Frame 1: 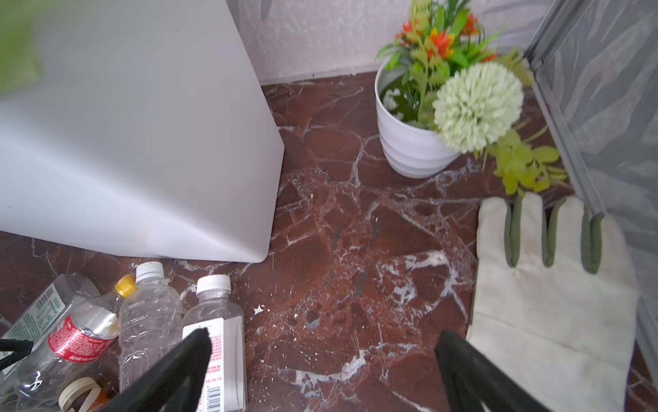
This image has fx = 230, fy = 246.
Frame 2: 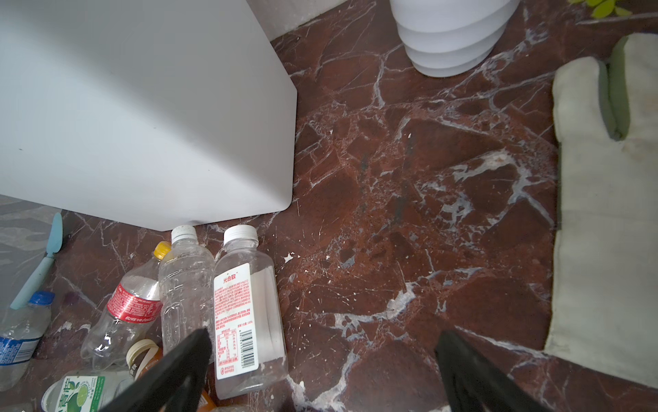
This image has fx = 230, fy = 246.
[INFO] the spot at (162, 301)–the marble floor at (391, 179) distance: 28.9 centimetres
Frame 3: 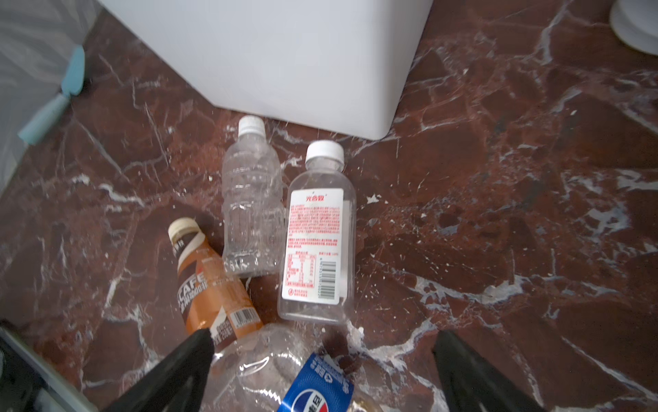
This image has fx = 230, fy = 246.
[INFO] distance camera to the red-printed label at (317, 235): 20.2 centimetres
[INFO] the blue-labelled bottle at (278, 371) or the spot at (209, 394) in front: The blue-labelled bottle at (278, 371)
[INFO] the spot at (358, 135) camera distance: 25.5 centimetres
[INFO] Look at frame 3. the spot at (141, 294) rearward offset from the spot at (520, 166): 8.6 centimetres
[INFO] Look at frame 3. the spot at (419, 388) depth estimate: 19.5 centimetres
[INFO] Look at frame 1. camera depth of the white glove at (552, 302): 24.0 centimetres
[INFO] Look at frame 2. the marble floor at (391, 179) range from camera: 25.8 centimetres
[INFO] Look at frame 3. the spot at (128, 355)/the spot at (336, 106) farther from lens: The spot at (128, 355)
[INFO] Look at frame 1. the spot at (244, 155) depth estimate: 25.8 centimetres
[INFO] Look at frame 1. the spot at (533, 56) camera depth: 40.5 centimetres
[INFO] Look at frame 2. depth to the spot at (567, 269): 17.4 centimetres
